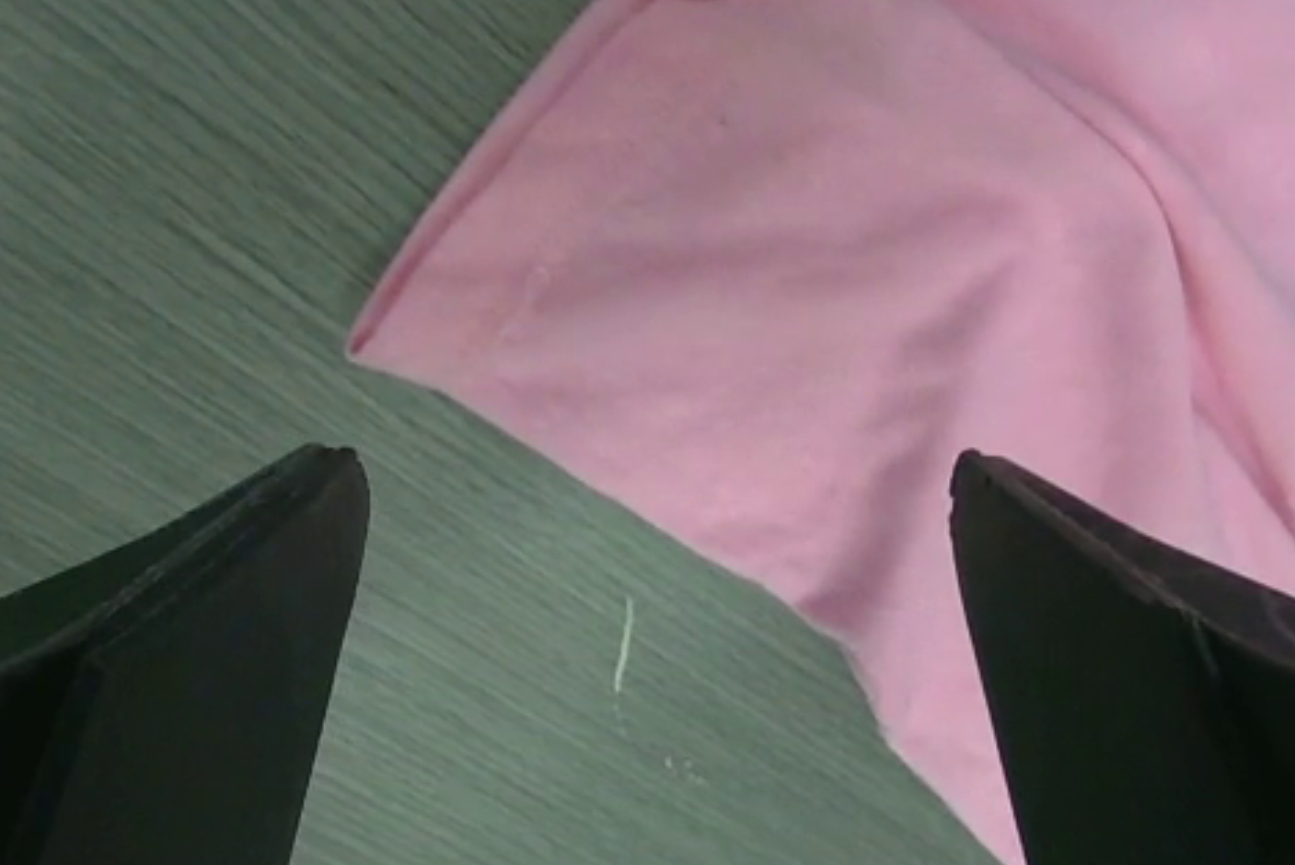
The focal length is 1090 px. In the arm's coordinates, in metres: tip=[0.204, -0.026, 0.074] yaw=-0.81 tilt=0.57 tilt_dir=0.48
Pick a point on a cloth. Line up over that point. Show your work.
Cloth: at (1092, 122)
Where the gripper would land: (600, 342)
Error right in the picture ≈ 0.095 m
Error up in the picture ≈ 0.041 m
Picture right, in the arm's axes = (cos(yaw), sin(yaw)) = (cos(-0.81), sin(-0.81)) = (0.689, -0.724)
Picture up, in the arm's axes = (-sin(yaw), cos(yaw)) = (0.724, 0.689)
Move = error right · picture right + error up · picture up = 0.095 · (0.689, -0.724) + 0.041 · (0.724, 0.689) = (0.095, -0.041) m
Goal = tip + move = (0.204, -0.026) + (0.095, -0.041) = (0.299, -0.067) m
Distance to move = √(0.095² + (-0.041)²) = 0.103 m
Lined up before moving (within 0.02 m)? 0.103 ≥ 0.02, so no
